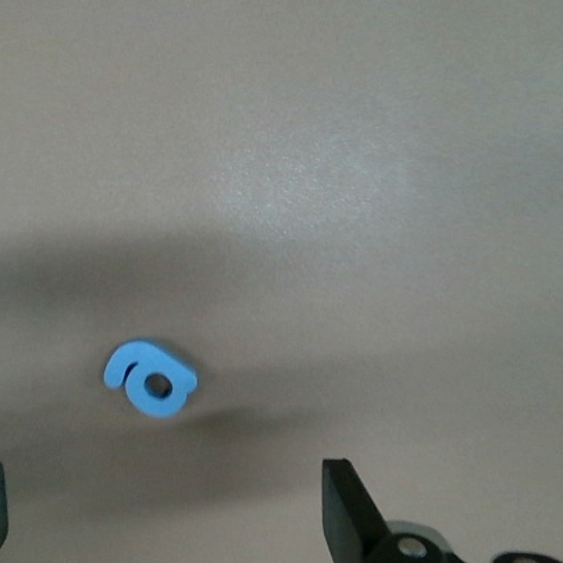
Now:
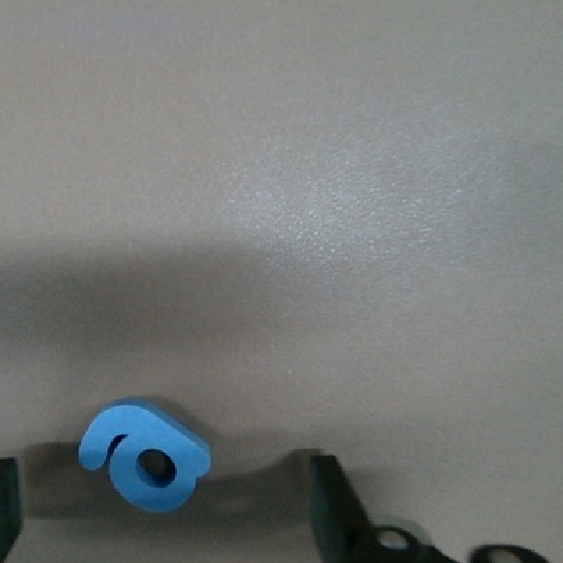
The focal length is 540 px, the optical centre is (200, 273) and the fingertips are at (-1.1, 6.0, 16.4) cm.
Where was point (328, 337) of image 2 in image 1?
[283, 294]
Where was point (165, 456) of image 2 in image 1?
[165, 378]
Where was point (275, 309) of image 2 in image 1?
[244, 275]
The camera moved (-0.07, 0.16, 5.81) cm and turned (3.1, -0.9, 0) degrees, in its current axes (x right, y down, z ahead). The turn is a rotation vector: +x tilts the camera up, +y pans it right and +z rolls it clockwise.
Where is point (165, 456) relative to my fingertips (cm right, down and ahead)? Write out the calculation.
In image 1: (165, 378)
Lens distortion: small
With the camera's turn undone = (165, 378) rotated by (-3.1, 0.9, 0) degrees = (173, 409)
Disparity in y = 409 - 456 = -47 px
Pixels from centre = 409 - 273 = 136 px
Depth = (focal length · move down - pixels from centre · move ahead) / disparity = (540 · 0.16 - 136 · 5.81) / (-47) = (86.4 - 790.16) / (-47) = -703.76 / (-47) = 15.0 cm
Right of the camera = (x - centre x) · depth / focal length = (165 - 200) · 15.0 / 540 = -1.0 cm
Down from the camera = (y - centre y) · depth / focal length = (456 - 273) · 15.0 / 540 = 5.1 cm
From the fingertips = (right, down, depth) - fingertips = (-1.0, 5.1, 15.0) - (-1.1, 6.0, 16.4) = (0.1, -0.9, -1.4) cm
Between the fingers? maybe
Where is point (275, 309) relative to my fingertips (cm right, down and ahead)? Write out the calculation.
In image 1: (244, 275)
Lens distortion: small
With the camera's turn undone = (244, 275) rotated by (-3.1, 0.9, 0) degrees = (253, 304)
Disparity in x = 253 - 275 = -22 px
Pixels from centre = 253 - 200 = 53 px
Depth = (focal length · move right - pixels from centre · move ahead) / disparity = (540 · (-0.07) - 53 · 5.81) / (-22) = (-37.8 - 307.93) / (-22) = -345.73 / (-22) = 15.7 cm
Right of the camera = (x - centre x) · depth / focal length = (275 - 200) · 15.7 / 540 = 2.2 cm
Down from the camera = (y - centre y) · depth / focal length = (309 - 273) · 15.7 / 540 = 1.0 cm
From the fingertips = (right, down, depth) - fingertips = (2.2, 1.0, 15.7) - (-1.1, 6.0, 16.4) = (3.3, -5.0, -0.7) cm
Between the fingers? no
